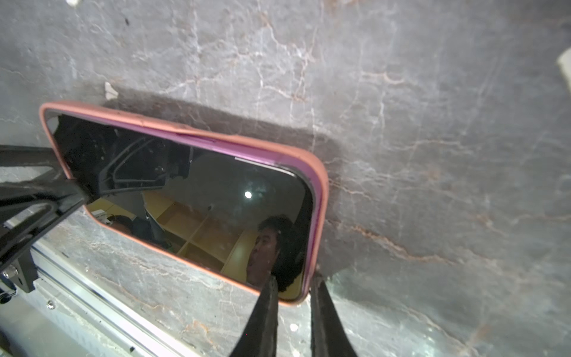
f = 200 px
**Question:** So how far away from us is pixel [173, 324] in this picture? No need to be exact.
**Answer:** 0.16 metres

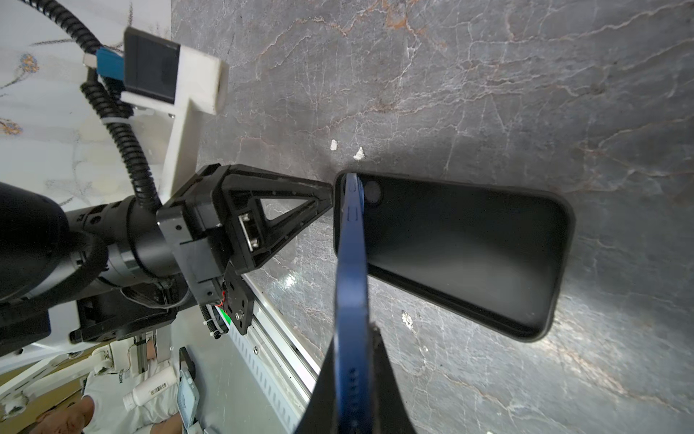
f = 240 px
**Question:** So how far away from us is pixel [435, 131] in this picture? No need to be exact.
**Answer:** 0.15 metres

